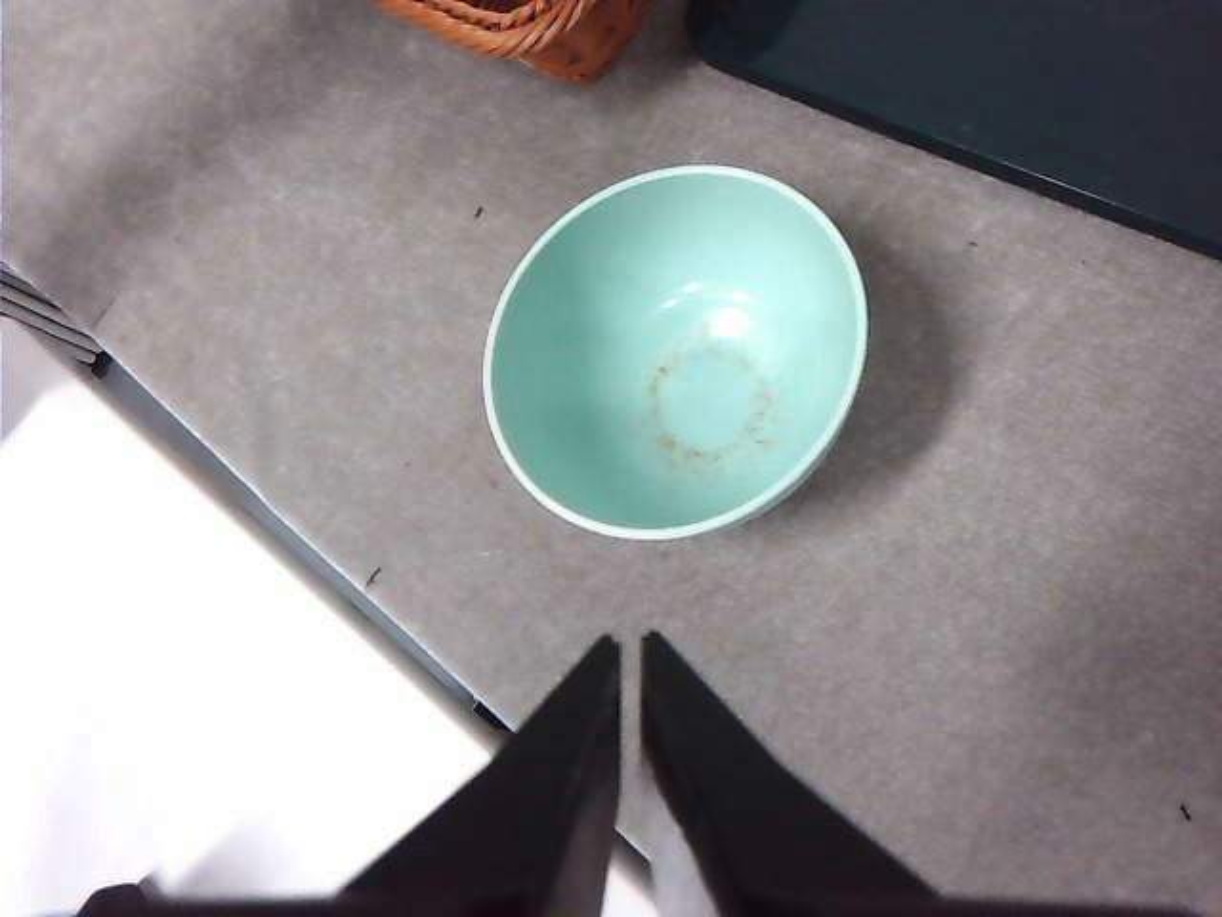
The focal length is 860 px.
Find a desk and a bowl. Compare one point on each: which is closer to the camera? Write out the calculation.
Desk: at (993, 631), depth ≈ 25.6 cm
Bowl: at (674, 350), depth ≈ 31.4 cm
Comparison: 25.6 < 31.4
Closer to the camera: desk
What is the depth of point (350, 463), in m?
0.355
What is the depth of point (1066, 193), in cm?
28.1
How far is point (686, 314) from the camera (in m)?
0.313
